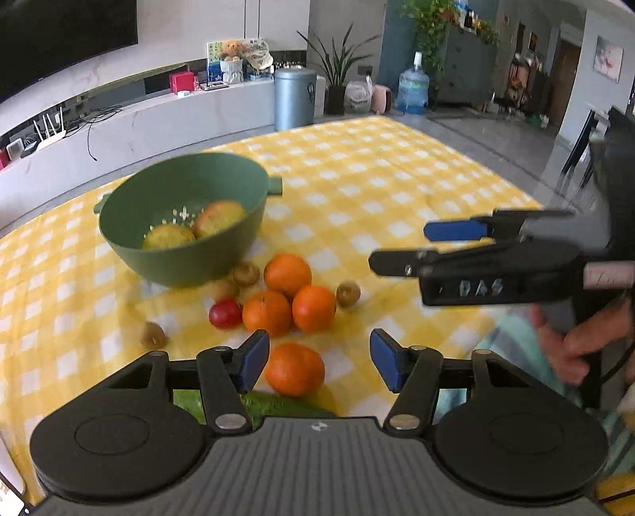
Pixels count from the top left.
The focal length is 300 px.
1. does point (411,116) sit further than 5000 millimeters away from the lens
no
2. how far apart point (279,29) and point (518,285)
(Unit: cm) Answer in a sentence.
Point (518,285) lies at a distance from point (279,29) of about 211.5 centimeters.
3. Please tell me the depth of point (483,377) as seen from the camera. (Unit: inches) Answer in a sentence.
In camera coordinates, point (483,377) has a depth of 2.9 inches.
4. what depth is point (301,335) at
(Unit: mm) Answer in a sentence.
The depth of point (301,335) is 261 millimeters.
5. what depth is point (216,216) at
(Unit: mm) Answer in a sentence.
The estimated depth of point (216,216) from the camera is 291 millimeters.
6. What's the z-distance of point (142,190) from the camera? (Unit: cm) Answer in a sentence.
From the viewpoint of this photo, point (142,190) is 31.9 centimeters away.
